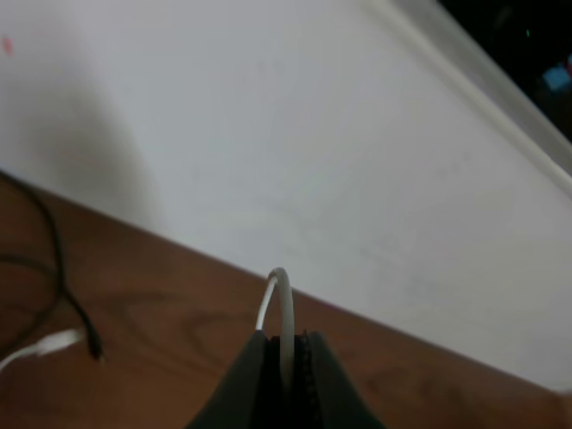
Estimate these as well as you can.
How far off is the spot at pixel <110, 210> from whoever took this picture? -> 44.9 cm
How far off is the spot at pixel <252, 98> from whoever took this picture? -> 32.4 cm
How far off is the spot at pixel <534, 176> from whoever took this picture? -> 37.8 cm
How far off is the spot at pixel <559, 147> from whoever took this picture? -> 38.4 cm
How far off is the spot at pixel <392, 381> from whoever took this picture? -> 62.7 cm
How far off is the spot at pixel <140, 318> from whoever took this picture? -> 42.2 cm
